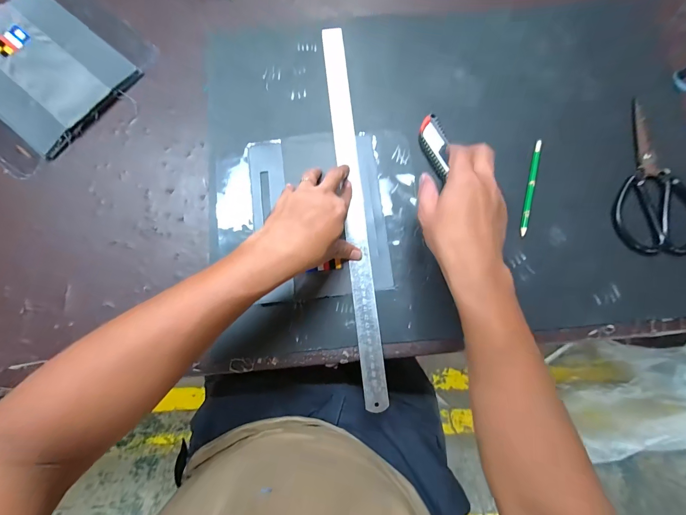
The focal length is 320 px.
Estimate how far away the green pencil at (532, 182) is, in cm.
42.5
